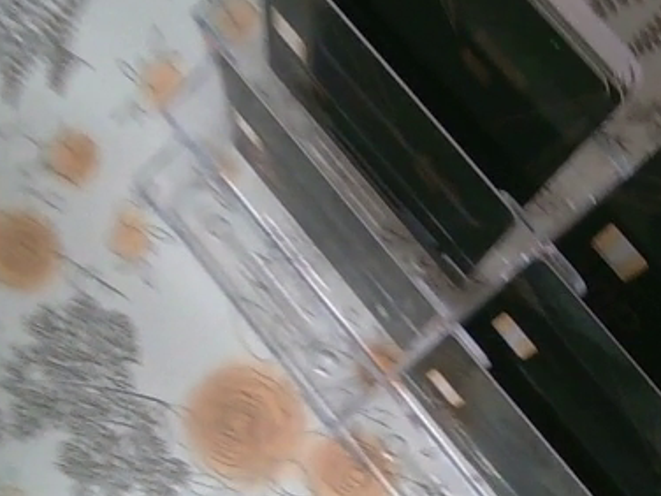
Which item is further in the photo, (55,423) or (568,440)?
(55,423)

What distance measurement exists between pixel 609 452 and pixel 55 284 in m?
0.20

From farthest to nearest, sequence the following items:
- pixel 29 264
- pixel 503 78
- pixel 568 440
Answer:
pixel 29 264 → pixel 568 440 → pixel 503 78

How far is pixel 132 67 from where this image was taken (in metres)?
0.27

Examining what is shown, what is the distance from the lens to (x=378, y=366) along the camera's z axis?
0.762 ft

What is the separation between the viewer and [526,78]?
0.433 ft

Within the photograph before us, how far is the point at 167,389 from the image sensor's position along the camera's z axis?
9.74 inches

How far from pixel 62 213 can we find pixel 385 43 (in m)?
0.16

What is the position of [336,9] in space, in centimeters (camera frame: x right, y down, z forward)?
(0.2, -5.0, 14.9)

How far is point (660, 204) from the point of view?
124mm

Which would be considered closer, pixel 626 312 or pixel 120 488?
pixel 626 312

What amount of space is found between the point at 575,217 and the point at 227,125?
14.7 cm

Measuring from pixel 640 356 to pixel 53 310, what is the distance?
0.20m

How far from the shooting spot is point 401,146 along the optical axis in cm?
16.3

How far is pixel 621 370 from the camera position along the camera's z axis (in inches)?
5.33

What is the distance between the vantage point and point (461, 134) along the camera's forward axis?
154 millimetres

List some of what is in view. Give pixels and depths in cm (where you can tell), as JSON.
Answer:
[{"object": "small black rectangular credit cards", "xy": [449, 48], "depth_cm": 14.5}, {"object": "clear stepped plastic rack", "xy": [363, 345]}]

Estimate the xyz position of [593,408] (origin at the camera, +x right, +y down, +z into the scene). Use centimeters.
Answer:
(5.9, 3.6, 14.6)
